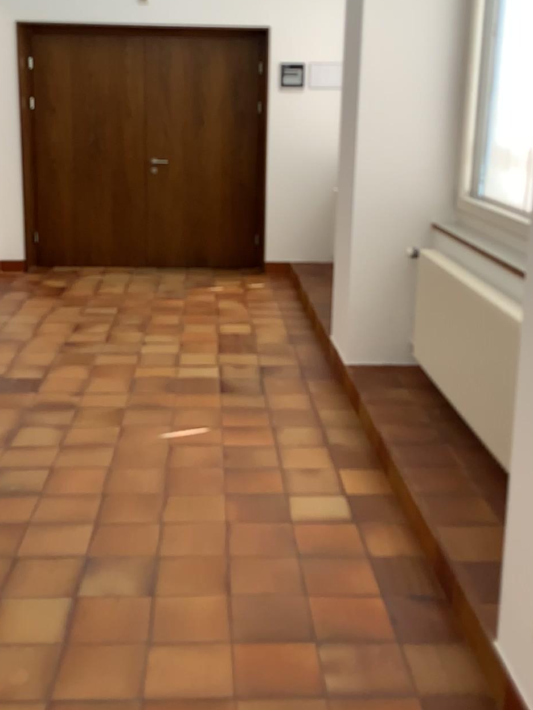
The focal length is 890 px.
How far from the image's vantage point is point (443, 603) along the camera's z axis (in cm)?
297

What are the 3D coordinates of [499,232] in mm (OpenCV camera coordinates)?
(1126, -595, 4317)

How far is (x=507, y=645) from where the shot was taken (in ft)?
7.95

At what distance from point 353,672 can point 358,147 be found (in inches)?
118

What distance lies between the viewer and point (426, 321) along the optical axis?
4605mm

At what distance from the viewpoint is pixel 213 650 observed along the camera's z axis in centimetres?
267

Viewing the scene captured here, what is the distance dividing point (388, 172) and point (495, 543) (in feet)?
7.77

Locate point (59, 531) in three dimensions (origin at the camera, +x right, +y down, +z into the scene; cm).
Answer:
(-76, 65, 332)

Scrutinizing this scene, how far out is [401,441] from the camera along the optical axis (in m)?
4.04

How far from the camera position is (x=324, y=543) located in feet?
10.9

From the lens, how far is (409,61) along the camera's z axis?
185 inches

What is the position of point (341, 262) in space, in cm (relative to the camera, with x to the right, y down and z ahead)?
(42, -52, 495)

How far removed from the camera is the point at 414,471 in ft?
12.2

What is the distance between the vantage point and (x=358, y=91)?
4.72 metres
